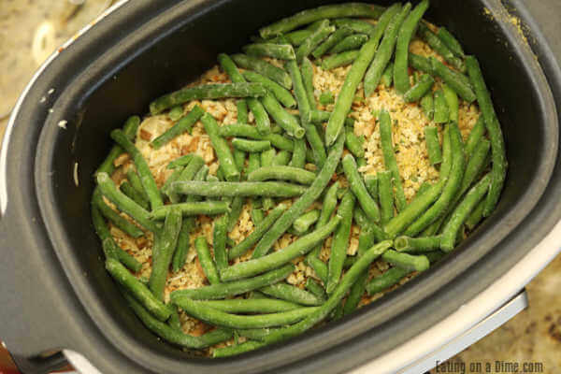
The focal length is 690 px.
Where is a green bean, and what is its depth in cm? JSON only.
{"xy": [492, 135], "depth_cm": 41.3}
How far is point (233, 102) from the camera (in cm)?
44.9
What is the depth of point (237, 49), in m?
0.461
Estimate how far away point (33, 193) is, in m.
0.376
